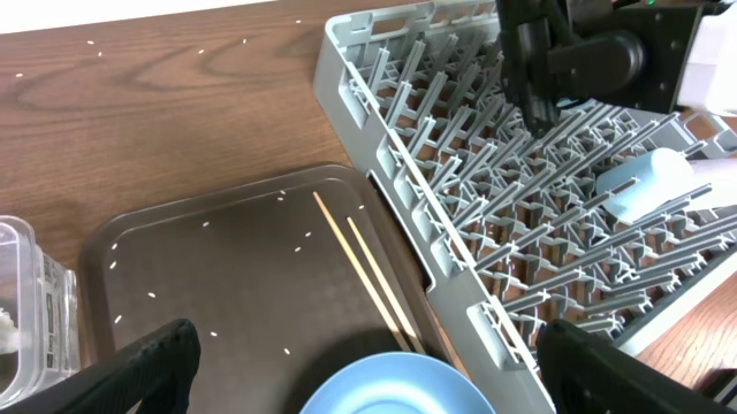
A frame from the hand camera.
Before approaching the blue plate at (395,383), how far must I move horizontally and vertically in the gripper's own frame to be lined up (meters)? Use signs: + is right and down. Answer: [0.023, 0.228]
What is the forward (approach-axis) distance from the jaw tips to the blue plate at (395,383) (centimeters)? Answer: 16.9
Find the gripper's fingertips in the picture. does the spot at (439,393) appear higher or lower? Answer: lower
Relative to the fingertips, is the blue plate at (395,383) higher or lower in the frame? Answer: lower
